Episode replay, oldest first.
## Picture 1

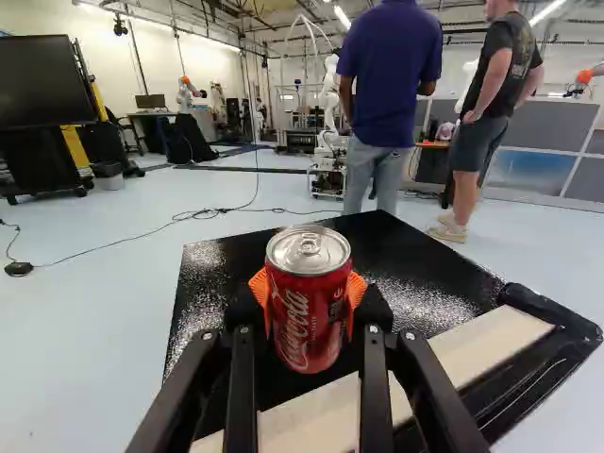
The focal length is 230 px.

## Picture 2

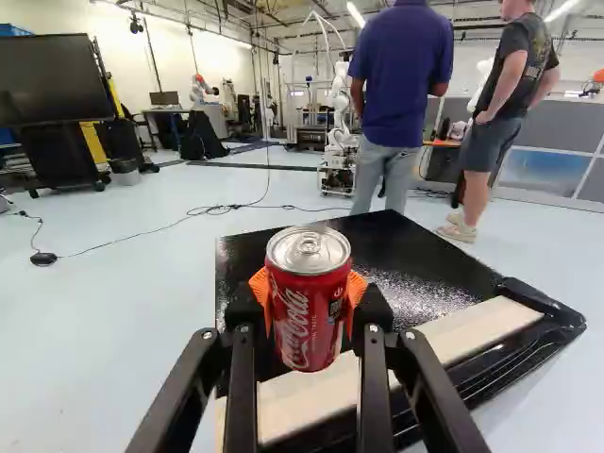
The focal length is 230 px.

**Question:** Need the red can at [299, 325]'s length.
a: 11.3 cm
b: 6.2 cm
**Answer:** a

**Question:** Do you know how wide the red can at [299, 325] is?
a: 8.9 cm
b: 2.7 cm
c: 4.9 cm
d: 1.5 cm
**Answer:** c

